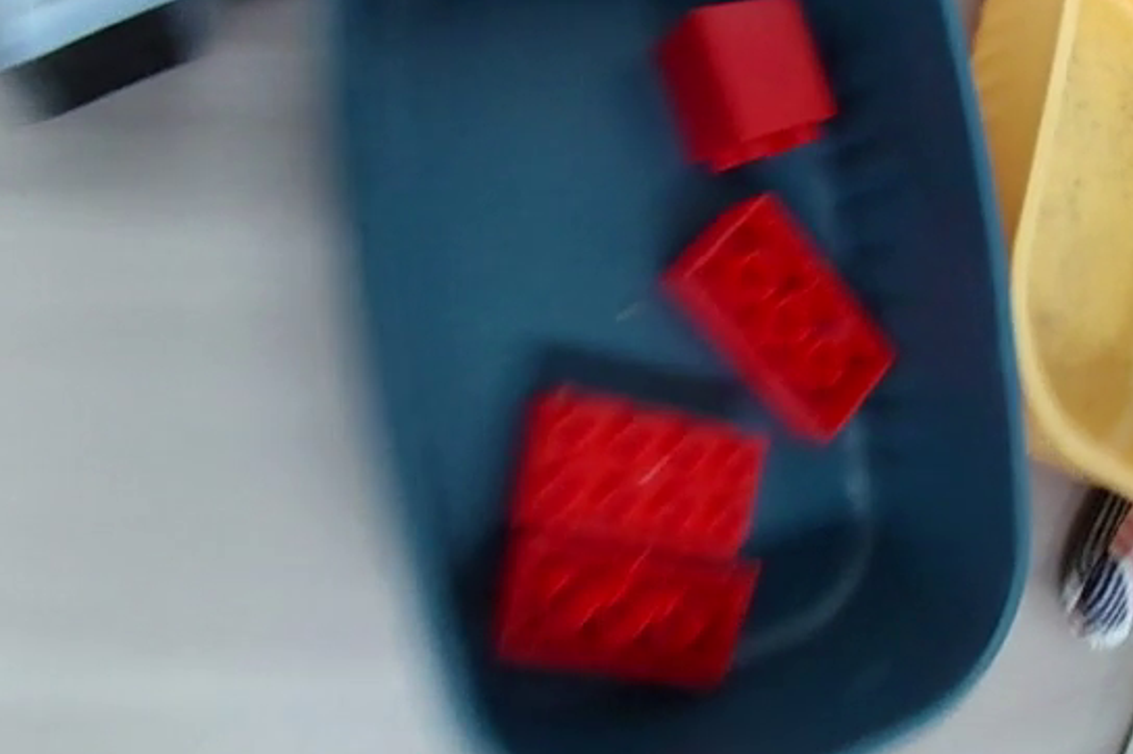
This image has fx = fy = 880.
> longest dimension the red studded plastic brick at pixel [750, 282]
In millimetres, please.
Around 67 mm long.
